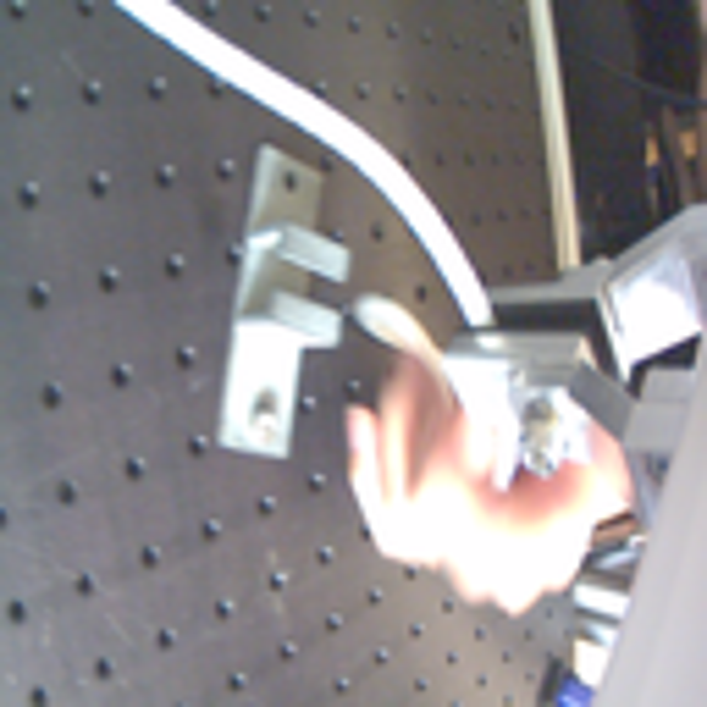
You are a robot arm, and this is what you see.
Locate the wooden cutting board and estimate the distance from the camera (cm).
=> There isn't a wooden cutting board in this view.
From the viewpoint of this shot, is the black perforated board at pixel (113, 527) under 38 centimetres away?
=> Yes
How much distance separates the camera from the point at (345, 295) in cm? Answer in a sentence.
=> The point at (345, 295) sits about 24.5 centimetres away.
